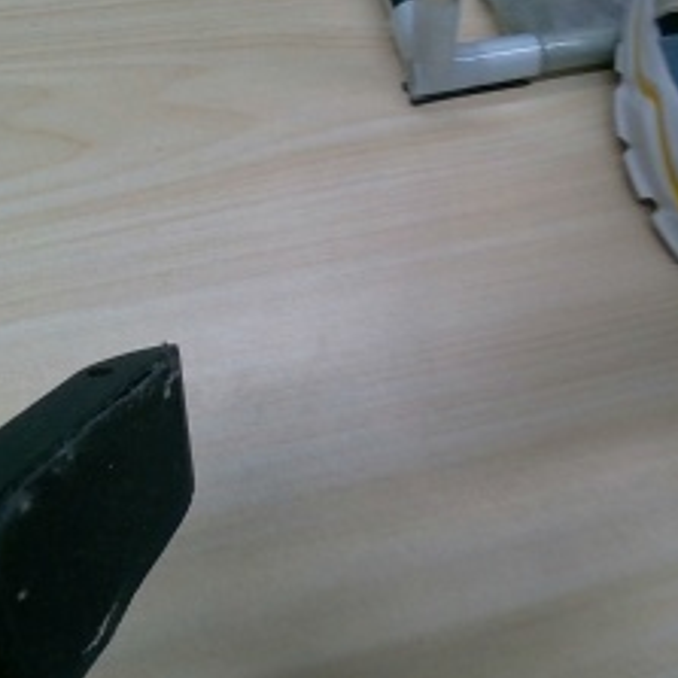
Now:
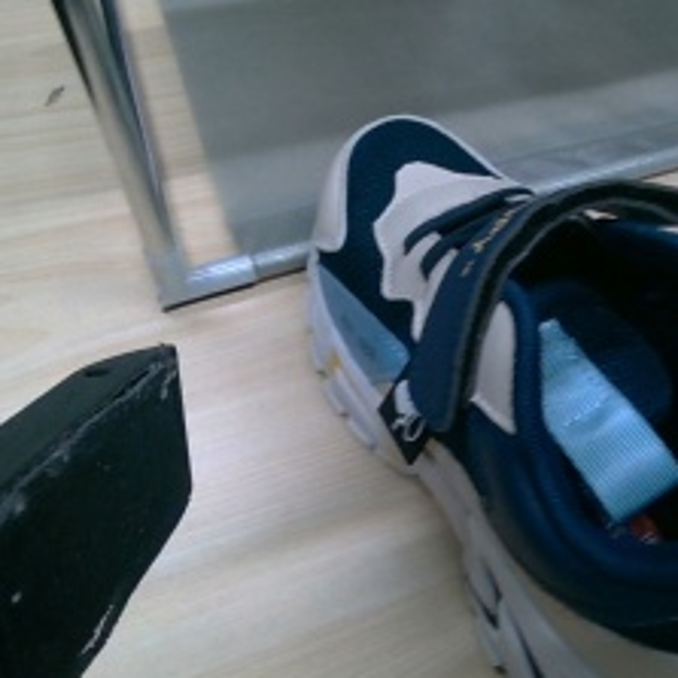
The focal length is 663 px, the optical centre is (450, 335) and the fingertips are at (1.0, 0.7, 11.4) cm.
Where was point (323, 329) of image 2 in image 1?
out of view
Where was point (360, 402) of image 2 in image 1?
out of view
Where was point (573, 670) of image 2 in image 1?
out of view
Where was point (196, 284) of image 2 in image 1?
[466, 67]
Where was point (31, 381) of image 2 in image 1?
[243, 178]
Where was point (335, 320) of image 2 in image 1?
out of view
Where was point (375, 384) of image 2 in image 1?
out of view
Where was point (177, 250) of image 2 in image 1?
[455, 10]
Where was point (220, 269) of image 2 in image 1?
[498, 50]
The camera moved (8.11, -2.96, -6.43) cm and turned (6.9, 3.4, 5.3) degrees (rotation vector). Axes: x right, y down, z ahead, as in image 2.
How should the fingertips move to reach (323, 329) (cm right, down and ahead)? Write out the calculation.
Same point in image 1: out of view, so can't triangulate
Depth ~ 21.6 cm
Right of the camera = (x - centre x) * depth / focal length = (323 - 450) * 21.6 / 663 = -4.1 cm
Down from the camera = (y - centre y) * depth / focal length = (329 - 335) * 21.6 / 663 = -0.2 cm
From the fingertips = (right, down, depth) - fingertips = (-4.1, -0.2, 21.6) - (1.0, 0.7, 11.4) = (-5.1, -0.9, 10.2) cm
Is that point where the fingertips would close? no
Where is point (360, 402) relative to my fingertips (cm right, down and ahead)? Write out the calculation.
Same point in image 1: out of view, so can't triangulate
Depth ~ 20.8 cm
Right of the camera = (x - centre x) * depth / focal length = (360 - 450) * 20.8 / 663 = -2.8 cm
Down from the camera = (y - centre y) * depth / focal length = (402 - 335) * 20.8 / 663 = 2.1 cm
From the fingertips = (right, down, depth) - fingertips = (-2.8, 2.1, 20.8) - (1.0, 0.7, 11.4) = (-3.8, 1.4, 9.4) cm
Is that point where the fingertips would close? no
